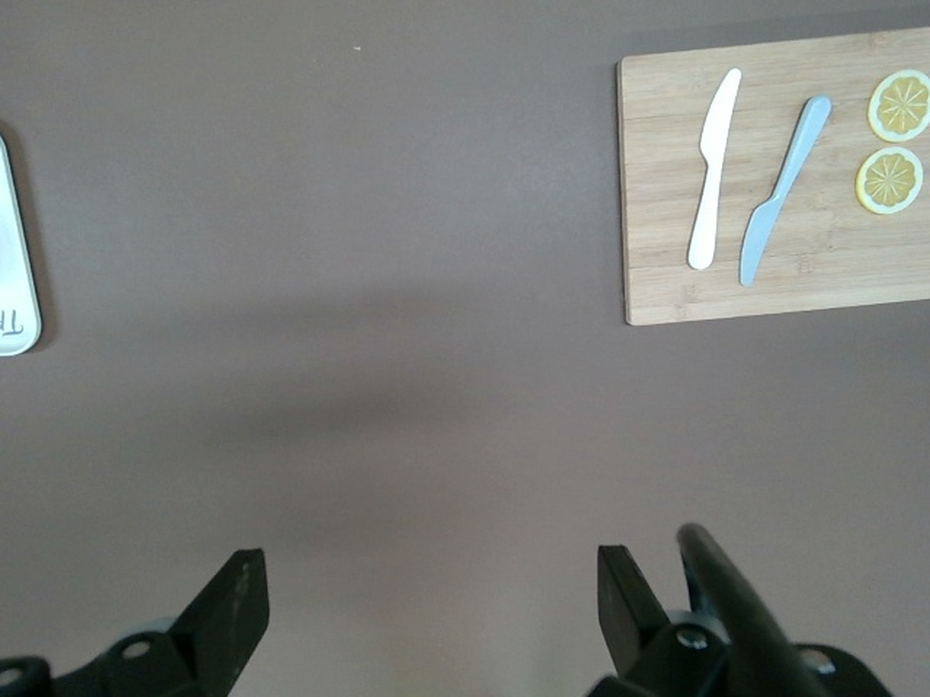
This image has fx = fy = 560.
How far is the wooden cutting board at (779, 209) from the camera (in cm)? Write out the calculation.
Physical span: about 23.7 cm
Edges: (765, 44), (789, 310)
Span in pixels = sqrt((789 - 765)^2 + (310 - 44)^2) = 267 px
Depth = focal length * physical span / span in pixels = 560 * 23.7 / 267 = 49.7 cm
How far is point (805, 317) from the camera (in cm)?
54.3
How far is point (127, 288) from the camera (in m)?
0.53
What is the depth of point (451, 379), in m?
0.55
